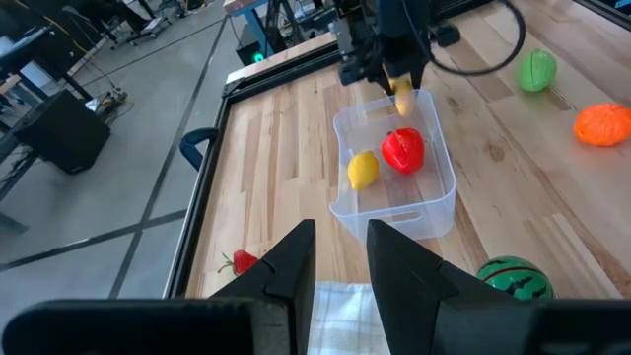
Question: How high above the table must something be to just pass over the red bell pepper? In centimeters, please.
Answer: 5.0 cm

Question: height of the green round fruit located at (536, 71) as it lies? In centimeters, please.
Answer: 4.7 cm

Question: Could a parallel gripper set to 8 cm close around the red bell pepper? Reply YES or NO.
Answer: YES

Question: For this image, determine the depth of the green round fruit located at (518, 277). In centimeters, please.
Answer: 26.9 cm

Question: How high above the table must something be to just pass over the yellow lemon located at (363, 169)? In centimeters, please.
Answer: 3.5 cm

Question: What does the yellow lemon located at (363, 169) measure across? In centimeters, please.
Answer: 5.0 cm

